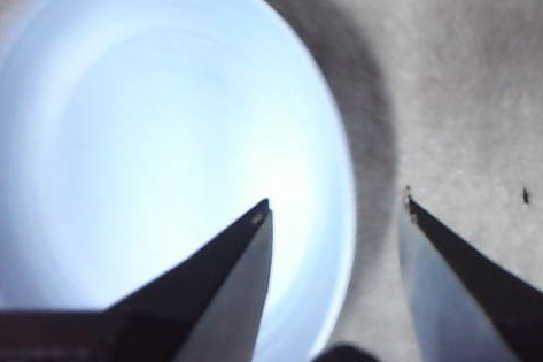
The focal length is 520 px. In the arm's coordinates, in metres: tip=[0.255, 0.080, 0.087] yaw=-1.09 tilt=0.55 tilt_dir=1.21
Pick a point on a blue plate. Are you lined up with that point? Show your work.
Blue plate: pixel (133, 171)
Going straight down, the gripper lands at: (417, 195)
Error right in the picture ≈ -0.135 m
Error up in the picture ≈ 0.004 m
Picture right, in the arm's axes = (cos(yaw), sin(yaw)) = (cos(-1.09), sin(-1.09)) = (0.462, -0.887)
Picture up, in the arm's axes = (-sin(yaw), cos(yaw)) = (0.887, 0.462)
Move = error right × picture right + error up × picture up = -0.135 × (0.462, -0.887) + 0.004 × (0.887, 0.462) = (-0.059, 0.122) m
New position = tip + move = (0.255, 0.080) + (-0.059, 0.122) = (0.196, 0.202) m
Distance to move = √((-0.059)² + 0.122²) = 0.136 m
Lined up (within 0.02 m)? 0.136 ≥ 0.02, so no
